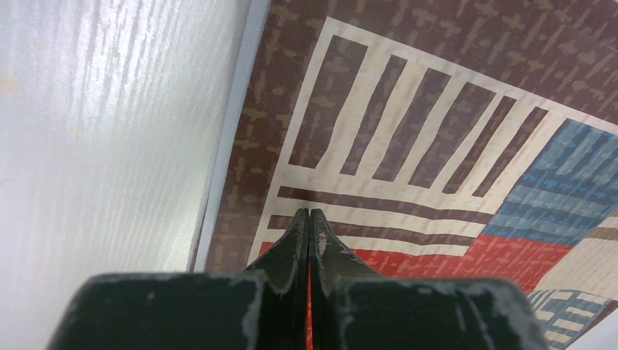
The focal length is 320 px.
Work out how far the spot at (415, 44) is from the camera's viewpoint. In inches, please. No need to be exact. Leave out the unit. 5
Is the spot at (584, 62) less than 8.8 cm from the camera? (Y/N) N
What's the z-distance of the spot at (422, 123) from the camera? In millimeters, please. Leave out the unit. 142
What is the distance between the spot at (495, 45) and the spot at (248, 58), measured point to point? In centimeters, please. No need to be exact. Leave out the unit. 10
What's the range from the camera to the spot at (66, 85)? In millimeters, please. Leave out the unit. 102
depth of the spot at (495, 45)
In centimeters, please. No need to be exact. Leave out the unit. 13
